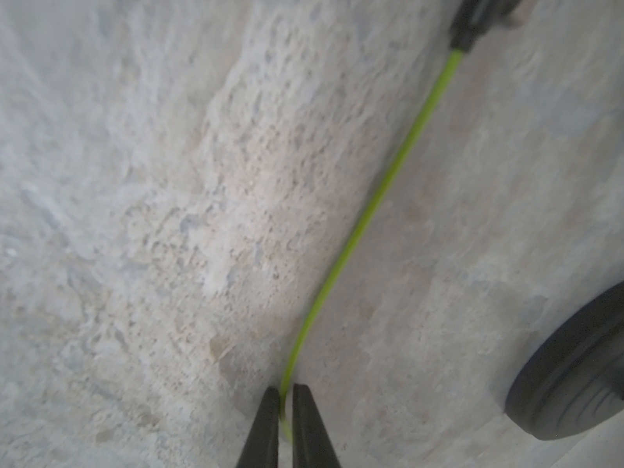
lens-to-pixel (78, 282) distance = 5.7 centimetres
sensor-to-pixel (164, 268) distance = 6.3 centimetres
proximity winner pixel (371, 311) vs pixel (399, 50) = pixel (399, 50)
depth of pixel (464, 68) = 7.4 centimetres
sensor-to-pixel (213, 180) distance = 6.0 centimetres
